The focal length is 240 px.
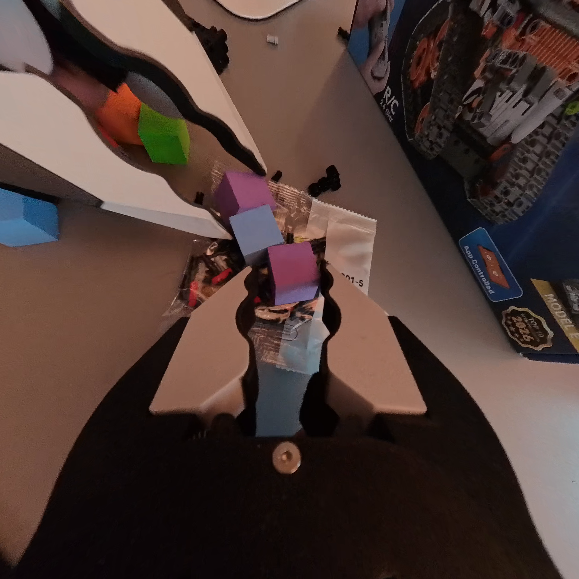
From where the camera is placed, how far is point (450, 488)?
45 millimetres

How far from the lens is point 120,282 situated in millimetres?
153

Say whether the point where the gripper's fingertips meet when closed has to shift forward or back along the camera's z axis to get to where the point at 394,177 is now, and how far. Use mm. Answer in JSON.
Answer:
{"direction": "forward", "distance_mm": 54}

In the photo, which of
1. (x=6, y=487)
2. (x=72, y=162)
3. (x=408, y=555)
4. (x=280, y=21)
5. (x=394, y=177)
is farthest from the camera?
(x=280, y=21)

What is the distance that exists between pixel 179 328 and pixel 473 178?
7.80 inches

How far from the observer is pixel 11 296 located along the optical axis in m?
0.141

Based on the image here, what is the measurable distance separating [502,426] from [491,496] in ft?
0.532

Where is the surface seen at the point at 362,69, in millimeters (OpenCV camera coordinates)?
(68, -205, 226)

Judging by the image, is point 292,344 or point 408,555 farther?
point 292,344

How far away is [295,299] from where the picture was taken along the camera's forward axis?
5.63 inches

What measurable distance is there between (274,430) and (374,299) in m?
0.108

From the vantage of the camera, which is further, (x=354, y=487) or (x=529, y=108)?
(x=529, y=108)

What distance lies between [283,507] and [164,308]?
0.137 m

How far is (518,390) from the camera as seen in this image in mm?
171

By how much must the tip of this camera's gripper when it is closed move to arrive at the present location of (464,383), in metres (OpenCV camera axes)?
(0.120, 0.080, 0.014)

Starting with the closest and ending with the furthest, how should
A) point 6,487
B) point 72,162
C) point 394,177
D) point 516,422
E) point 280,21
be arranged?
point 72,162 < point 6,487 < point 516,422 < point 394,177 < point 280,21

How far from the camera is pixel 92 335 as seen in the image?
0.142 m

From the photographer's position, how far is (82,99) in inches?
4.30

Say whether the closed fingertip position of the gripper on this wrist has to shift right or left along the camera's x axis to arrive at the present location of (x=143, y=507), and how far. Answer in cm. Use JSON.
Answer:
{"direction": "left", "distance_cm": 2.6}

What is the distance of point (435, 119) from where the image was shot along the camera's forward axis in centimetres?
17.4

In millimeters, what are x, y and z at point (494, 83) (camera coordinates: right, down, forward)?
(112, -113, 133)

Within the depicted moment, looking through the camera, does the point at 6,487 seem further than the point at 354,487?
Yes

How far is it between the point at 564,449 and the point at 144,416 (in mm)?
256

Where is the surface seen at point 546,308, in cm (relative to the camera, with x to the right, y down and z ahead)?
(15.5, 1.1, 14.7)

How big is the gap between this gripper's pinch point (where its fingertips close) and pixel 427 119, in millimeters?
153

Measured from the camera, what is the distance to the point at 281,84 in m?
0.215

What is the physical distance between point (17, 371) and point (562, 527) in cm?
33.4
